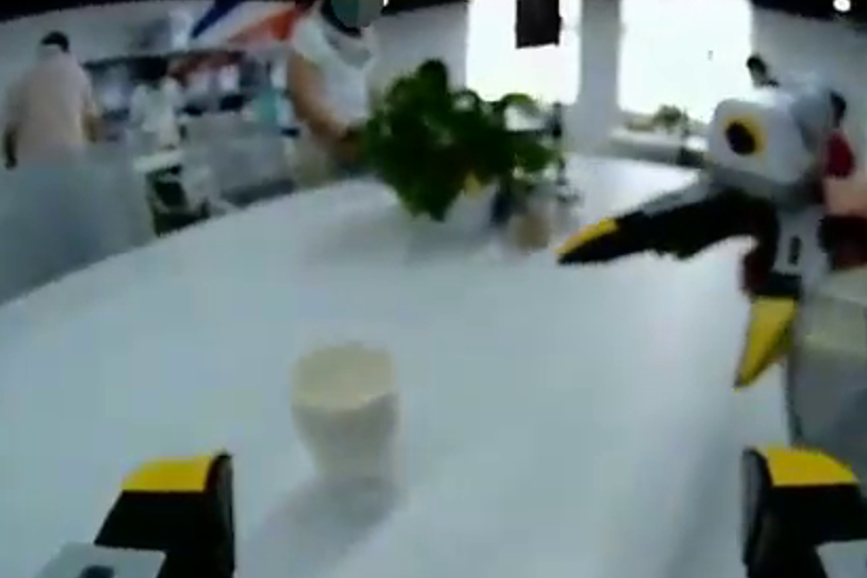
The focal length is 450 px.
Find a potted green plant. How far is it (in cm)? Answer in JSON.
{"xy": [437, 142], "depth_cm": 68.9}
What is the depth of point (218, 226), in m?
0.94
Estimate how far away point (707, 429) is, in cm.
36.0
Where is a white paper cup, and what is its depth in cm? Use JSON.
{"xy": [342, 384], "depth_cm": 25.3}
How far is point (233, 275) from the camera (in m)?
0.68
